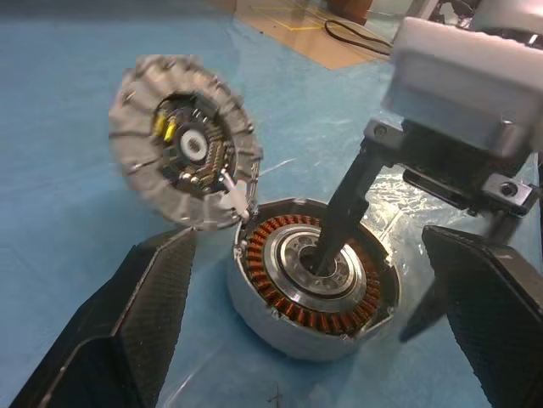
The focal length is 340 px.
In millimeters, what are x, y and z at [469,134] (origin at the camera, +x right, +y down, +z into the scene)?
(58, -21, 97)

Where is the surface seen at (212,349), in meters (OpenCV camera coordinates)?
(-0.028, 0.068, 0.157)

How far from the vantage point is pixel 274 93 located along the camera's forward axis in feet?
1.329

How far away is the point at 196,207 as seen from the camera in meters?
0.161

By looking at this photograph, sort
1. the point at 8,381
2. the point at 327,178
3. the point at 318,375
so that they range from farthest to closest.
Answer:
the point at 327,178 > the point at 318,375 > the point at 8,381

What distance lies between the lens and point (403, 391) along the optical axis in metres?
0.167

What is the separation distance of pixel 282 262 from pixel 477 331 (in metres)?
0.108

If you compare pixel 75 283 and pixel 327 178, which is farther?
pixel 327 178

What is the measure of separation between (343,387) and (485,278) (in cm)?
11.5

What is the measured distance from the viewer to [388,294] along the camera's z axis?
18.1 centimetres

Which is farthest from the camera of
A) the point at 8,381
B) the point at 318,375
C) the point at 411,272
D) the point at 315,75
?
the point at 315,75

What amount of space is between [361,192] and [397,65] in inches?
2.98

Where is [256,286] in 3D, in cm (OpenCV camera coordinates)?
(-0.8, 3.9, 16.3)

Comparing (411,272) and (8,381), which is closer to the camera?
(8,381)

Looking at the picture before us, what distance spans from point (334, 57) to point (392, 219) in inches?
17.09

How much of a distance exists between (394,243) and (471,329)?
0.611 ft

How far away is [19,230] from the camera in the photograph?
175mm

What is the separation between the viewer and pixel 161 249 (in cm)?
7.8

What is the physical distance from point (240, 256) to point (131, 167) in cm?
6.7

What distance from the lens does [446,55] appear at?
90 millimetres

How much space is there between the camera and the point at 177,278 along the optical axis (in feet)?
0.286

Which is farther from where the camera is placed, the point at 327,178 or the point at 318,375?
the point at 327,178

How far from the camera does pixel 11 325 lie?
14.1 centimetres
